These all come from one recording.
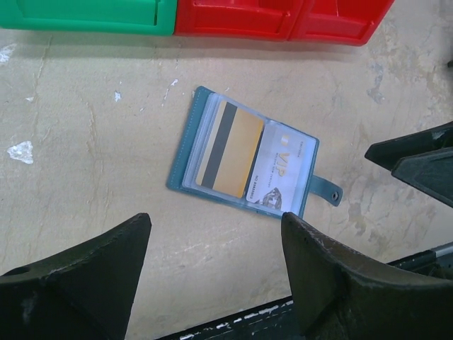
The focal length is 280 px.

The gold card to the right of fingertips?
Yes.
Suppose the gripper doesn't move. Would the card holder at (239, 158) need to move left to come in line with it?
Yes.
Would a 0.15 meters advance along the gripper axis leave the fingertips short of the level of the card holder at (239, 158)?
No.
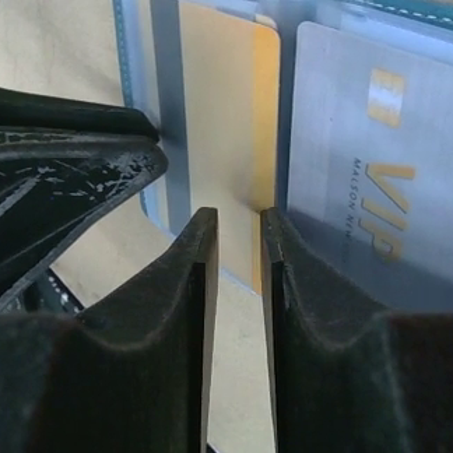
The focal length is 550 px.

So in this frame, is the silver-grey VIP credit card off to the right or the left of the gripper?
right
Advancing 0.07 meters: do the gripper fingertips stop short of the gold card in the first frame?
Yes.
